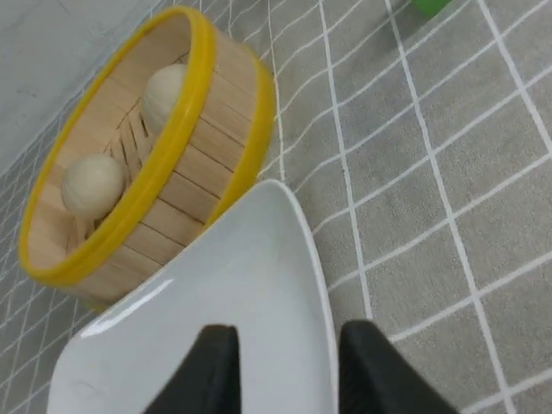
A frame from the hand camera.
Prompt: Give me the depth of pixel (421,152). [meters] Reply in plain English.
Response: Approximately 0.324 meters.

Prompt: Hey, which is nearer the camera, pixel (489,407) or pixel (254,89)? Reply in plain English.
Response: Pixel (489,407) sits closer.

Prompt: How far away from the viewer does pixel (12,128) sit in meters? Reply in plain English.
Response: It's roughly 0.923 meters from the lens.

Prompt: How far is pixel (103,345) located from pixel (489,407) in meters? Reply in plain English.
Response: roughly 0.266 meters

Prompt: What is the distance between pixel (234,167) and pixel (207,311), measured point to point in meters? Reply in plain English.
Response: Close to 0.089 meters.

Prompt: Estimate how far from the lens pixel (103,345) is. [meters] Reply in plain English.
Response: Estimated at 0.434 meters.

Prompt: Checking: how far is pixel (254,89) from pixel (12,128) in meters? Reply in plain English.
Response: Best guess: 0.591 meters.

